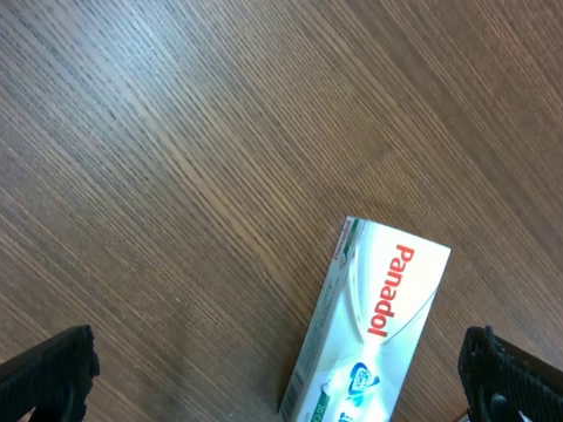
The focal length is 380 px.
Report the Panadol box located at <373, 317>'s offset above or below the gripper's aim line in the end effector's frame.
Move 0.059 metres down.
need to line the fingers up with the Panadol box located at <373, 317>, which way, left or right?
Right, judging by the image.
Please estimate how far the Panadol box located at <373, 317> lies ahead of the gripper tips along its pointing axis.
About 0.077 metres along the axis.
